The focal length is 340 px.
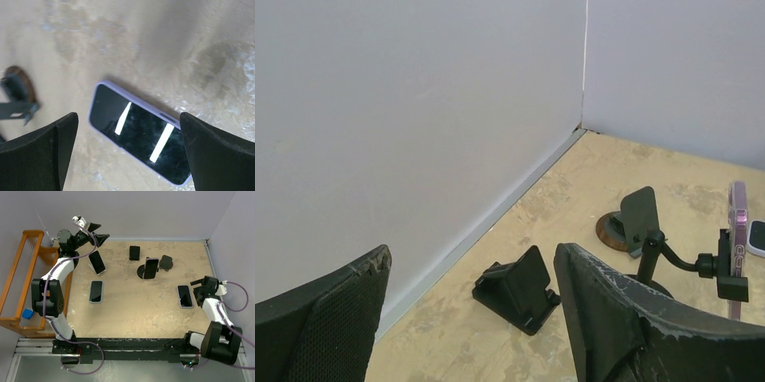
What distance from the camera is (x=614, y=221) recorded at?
593mm

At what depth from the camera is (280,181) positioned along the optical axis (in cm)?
32.5

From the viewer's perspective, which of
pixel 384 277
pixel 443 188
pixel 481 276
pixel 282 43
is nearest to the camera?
pixel 384 277

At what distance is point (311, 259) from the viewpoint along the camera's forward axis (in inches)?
14.89

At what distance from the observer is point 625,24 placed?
2.449ft

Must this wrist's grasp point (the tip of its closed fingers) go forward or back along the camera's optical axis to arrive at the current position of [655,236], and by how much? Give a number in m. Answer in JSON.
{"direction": "forward", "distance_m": 0.229}

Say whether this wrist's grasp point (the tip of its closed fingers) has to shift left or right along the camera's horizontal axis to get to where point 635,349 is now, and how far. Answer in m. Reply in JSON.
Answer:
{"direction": "right", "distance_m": 0.042}

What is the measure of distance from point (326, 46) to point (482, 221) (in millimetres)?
397

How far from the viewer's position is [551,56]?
2.279 feet

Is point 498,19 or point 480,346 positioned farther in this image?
point 498,19

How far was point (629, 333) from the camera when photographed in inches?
3.22

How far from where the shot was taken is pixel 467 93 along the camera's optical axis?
51.6cm

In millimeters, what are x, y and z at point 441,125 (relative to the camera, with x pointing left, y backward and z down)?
(98, -490, -94)

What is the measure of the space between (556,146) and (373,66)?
53.7 cm

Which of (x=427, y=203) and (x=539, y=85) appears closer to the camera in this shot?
(x=427, y=203)

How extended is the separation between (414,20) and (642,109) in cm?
60.6

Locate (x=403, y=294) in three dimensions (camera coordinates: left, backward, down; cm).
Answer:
(16.6, -52.3, 16.1)

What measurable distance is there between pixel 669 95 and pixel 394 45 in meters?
0.625

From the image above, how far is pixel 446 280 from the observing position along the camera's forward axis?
0.539 meters

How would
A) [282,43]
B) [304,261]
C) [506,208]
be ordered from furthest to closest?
1. [506,208]
2. [304,261]
3. [282,43]

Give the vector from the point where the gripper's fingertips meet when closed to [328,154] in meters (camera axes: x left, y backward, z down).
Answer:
(0.181, -0.211, -0.065)

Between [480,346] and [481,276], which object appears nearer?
[480,346]

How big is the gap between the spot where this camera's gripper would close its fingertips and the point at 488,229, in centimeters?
48.1

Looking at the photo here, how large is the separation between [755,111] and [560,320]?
58.5cm

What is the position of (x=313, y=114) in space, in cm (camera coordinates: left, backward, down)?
(19.7, -33.4, -7.6)

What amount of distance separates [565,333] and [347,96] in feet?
1.293

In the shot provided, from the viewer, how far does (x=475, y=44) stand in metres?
0.497
